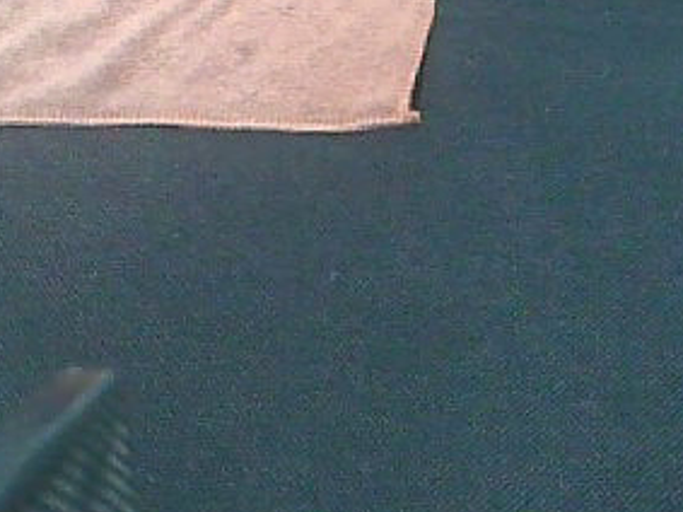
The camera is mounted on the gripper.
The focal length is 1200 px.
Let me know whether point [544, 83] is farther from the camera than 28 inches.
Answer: No
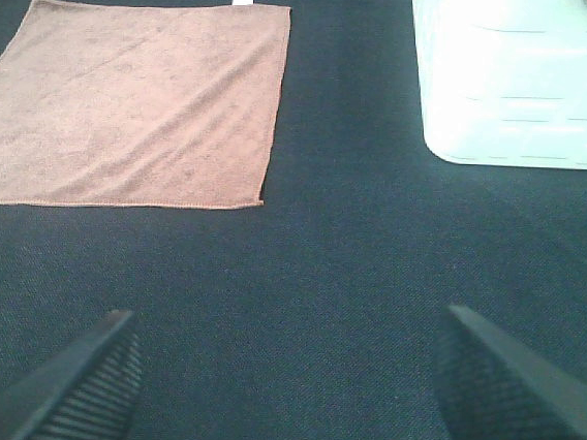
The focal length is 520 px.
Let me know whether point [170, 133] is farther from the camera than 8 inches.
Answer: Yes
